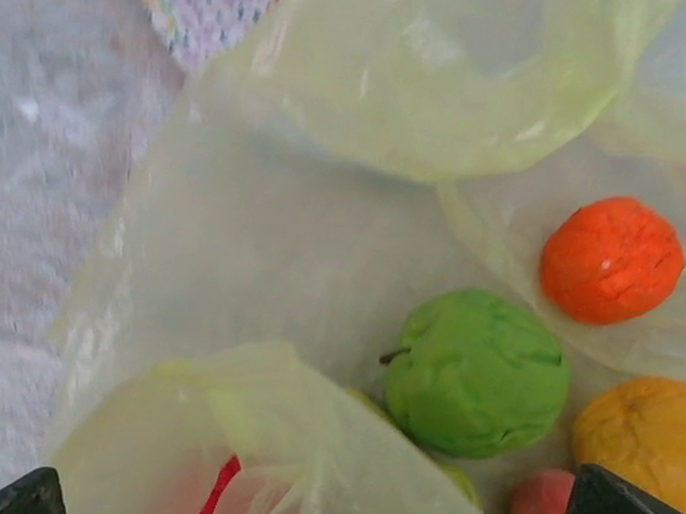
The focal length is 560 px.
the red fruit at pixel (540, 498) depth (from camera):
23.8 cm.
the orange-red fruit at pixel (613, 262) physical width:
6.2 cm.
distance between the orange-red fruit at pixel (613, 262) and the red fruit at pixel (540, 498):
11.3 cm.
the orange-red fruit at pixel (613, 262) distance to camera:
25.9 cm.
